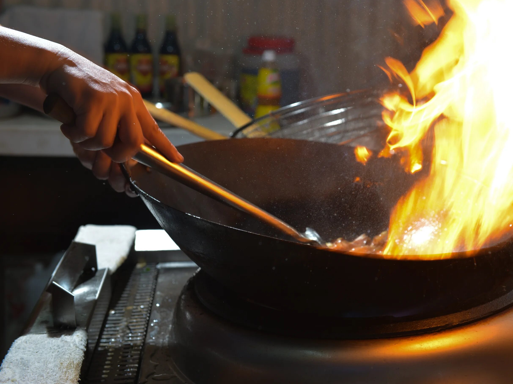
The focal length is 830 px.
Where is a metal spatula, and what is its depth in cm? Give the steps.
Position in the image: (188, 177)
Opposite edges: (45, 102), (321, 242)
Apparent span = √((321 - 45)² + (242 - 102)²) = 309 px
True span ≈ 31.7 cm
Depth = focal length · true span / apparent span = 830 · 31.7 / 309 = 85.1 cm
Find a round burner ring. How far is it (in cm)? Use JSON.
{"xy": [393, 305], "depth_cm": 78.9}
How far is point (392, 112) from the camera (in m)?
1.181
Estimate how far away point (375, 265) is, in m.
0.739
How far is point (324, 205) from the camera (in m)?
1.023
